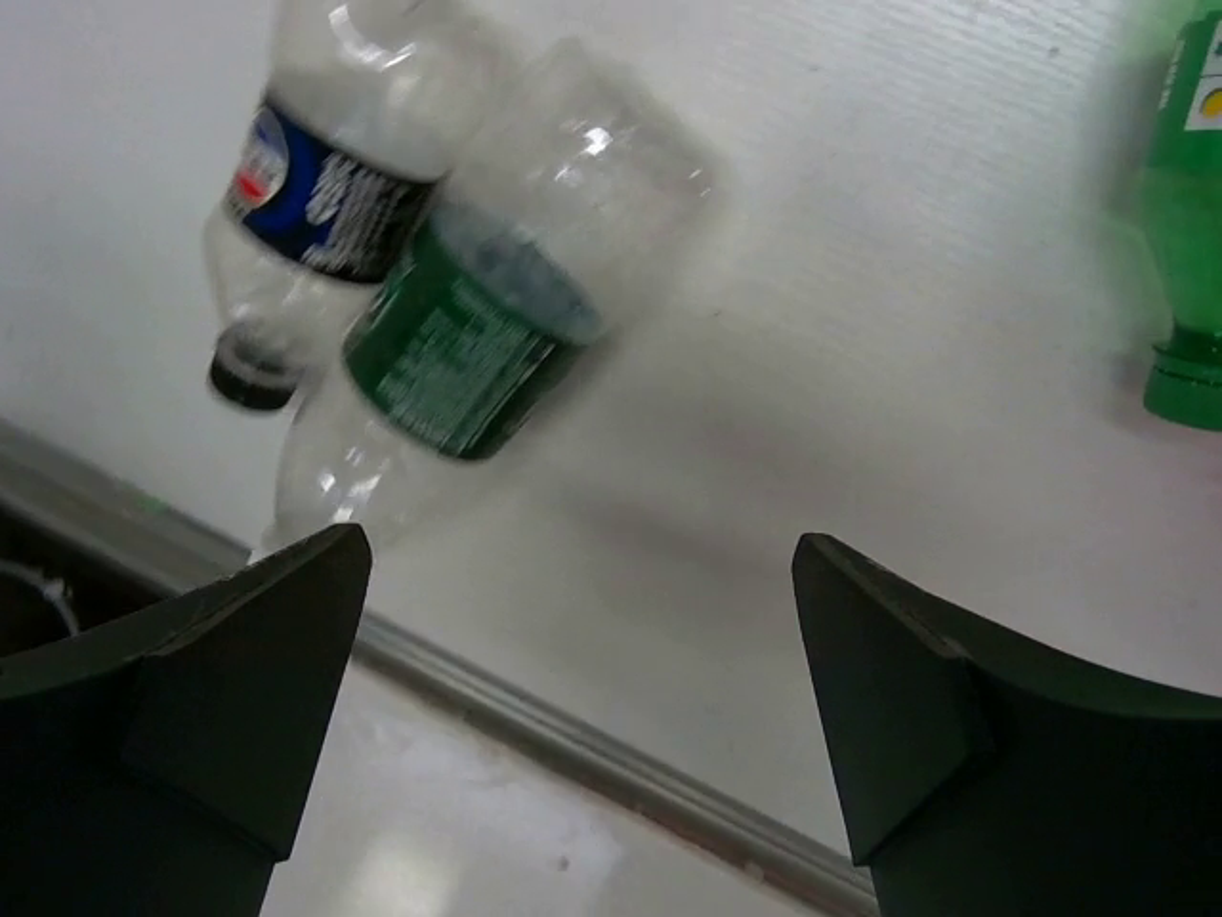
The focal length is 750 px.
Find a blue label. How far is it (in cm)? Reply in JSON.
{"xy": [325, 209], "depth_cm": 23.1}
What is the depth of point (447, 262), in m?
0.225
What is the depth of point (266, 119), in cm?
22.8
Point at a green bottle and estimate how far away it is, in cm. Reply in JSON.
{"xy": [1180, 180], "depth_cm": 18.9}
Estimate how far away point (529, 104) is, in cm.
24.8
